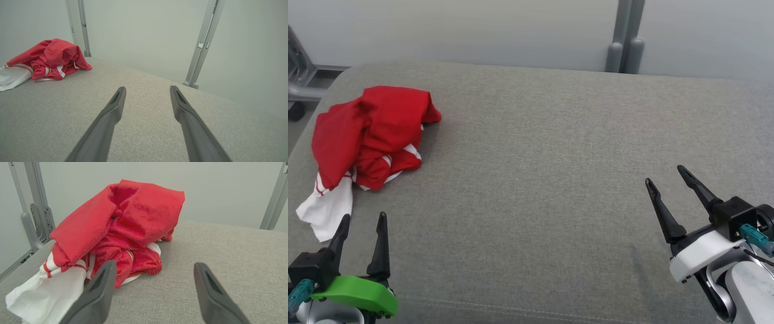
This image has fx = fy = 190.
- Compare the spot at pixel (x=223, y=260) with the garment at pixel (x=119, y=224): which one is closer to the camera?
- the garment at pixel (x=119, y=224)
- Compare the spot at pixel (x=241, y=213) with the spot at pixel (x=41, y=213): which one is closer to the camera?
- the spot at pixel (x=241, y=213)
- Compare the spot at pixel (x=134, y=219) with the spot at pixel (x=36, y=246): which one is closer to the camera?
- the spot at pixel (x=134, y=219)
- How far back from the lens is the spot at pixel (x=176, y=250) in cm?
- about 34.7 cm
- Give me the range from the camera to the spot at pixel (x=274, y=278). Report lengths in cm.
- about 28.8 cm
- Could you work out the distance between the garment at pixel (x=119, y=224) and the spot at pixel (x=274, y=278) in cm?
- about 25.0 cm
